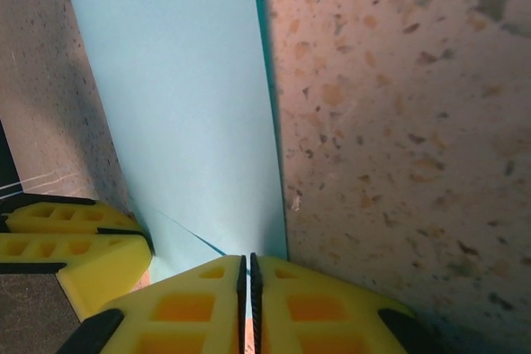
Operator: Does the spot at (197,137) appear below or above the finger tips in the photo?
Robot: Above.
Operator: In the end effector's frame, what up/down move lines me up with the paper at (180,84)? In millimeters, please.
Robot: 41 millimeters up.
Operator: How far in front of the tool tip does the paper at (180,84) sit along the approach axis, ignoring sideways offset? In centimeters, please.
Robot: 3.3 centimeters forward.
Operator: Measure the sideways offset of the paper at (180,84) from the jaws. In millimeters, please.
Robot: 20 millimeters left.
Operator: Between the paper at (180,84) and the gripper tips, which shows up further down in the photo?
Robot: The gripper tips.
